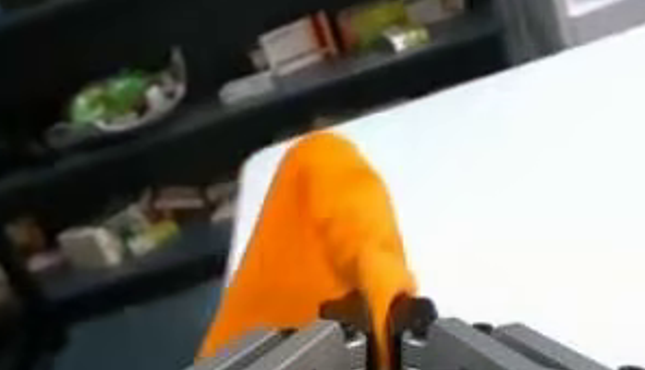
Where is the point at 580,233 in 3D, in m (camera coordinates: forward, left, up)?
(0.424, -0.153, -0.029)

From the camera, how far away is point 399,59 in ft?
5.383

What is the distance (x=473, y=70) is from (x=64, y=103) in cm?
110.3

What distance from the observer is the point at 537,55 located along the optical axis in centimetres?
174.6

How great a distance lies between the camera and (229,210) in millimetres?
2011

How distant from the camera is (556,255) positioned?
16.35 inches

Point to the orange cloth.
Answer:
[314, 242]

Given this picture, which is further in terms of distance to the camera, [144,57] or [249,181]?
[144,57]

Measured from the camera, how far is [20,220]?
6.771 feet

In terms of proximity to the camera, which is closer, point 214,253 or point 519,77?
point 519,77

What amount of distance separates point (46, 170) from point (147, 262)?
35.9cm

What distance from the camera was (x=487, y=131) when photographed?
1.836 feet

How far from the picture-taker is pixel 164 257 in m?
1.932

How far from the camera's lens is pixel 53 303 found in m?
1.945

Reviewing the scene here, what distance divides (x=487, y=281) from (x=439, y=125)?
20.4 cm

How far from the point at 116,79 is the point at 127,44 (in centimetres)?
16.7

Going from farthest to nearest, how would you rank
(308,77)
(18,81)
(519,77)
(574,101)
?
(18,81), (308,77), (519,77), (574,101)

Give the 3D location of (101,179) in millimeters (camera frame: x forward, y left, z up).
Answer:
(2058, 629, 18)
